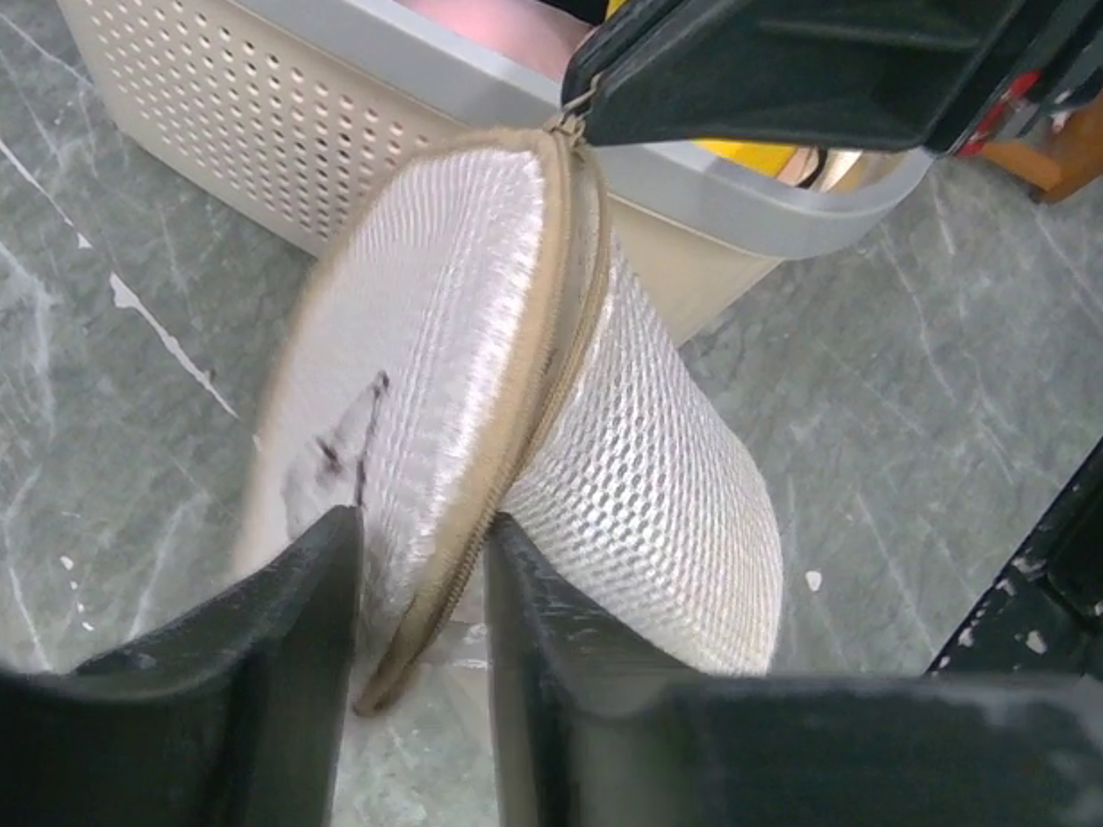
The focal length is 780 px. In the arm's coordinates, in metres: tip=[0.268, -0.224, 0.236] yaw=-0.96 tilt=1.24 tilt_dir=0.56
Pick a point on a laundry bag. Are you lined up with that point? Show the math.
Laundry bag: pixel (486, 392)
Spot straight below the gripper: (422, 525)
Offset right in the image ≈ 0.008 m
Offset up in the image ≈ 0.019 m
Image right, in the arm's axes = (cos(yaw), sin(yaw)) = (cos(-0.96), sin(-0.96)) = (0.574, -0.819)
Image up, in the arm's axes = (-sin(yaw), cos(yaw)) = (0.819, 0.574)
Move = offset right × image right + offset up × image up = 0.008 × (0.574, -0.819) + 0.019 × (0.819, 0.574) = (0.020, 0.004) m
New position = tip + move = (0.268, -0.224) + (0.020, 0.004) = (0.288, -0.220) m
Length of the move = √(0.020² + 0.004²) = 0.02040 m
Lined up (within 0.02 m)? 0.02040 ≥ 0.02, so no
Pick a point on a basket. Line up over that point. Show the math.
Basket: pixel (280, 93)
Spot straight below the gripper: (422, 525)
Offset right in the image ≈ -0.049 m
Offset up in the image ≈ 0.186 m
Image right, in the arm's axes = (cos(yaw), sin(yaw)) = (cos(-0.96), sin(-0.96)) = (0.574, -0.819)
Image up, in the arm's axes = (-sin(yaw), cos(yaw)) = (0.819, 0.574)
Move = offset right × image right + offset up × image up = -0.049 × (0.574, -0.819) + 0.186 × (0.819, 0.574) = (0.124, 0.147) m
New position = tip + move = (0.268, -0.224) + (0.124, 0.147) = (0.392, -0.077) m
Length of the move = √(0.124² + 0.147²) = 0.192 m
Lined up already (within 0.02 m)? 0.192 ≥ 0.02, so no
